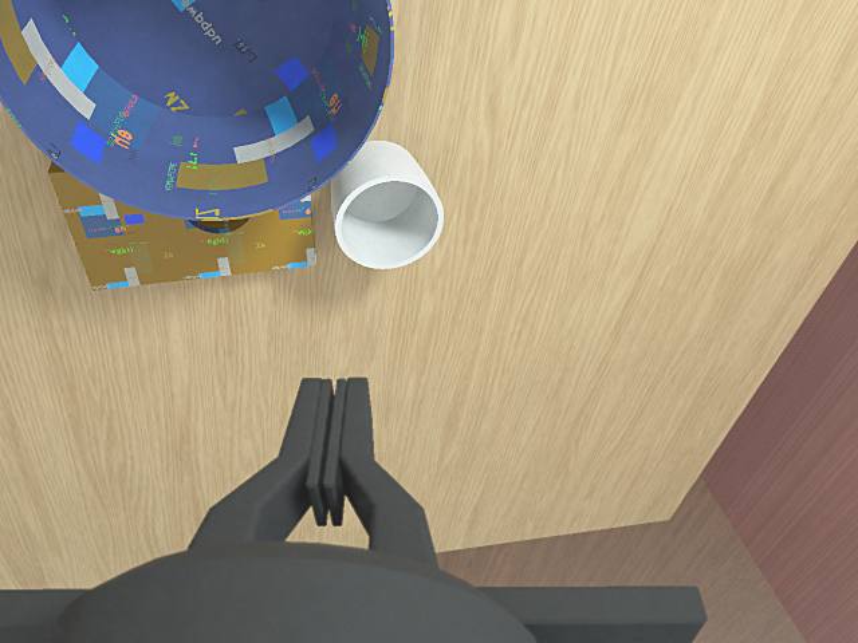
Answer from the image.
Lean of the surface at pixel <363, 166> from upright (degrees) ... 4 deg
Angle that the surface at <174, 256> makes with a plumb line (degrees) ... 90 deg
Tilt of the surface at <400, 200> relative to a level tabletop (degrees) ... 0 deg
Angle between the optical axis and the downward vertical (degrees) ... 44 deg
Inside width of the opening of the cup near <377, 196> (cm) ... 6 centimetres
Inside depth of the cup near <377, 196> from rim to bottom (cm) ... 4 centimetres
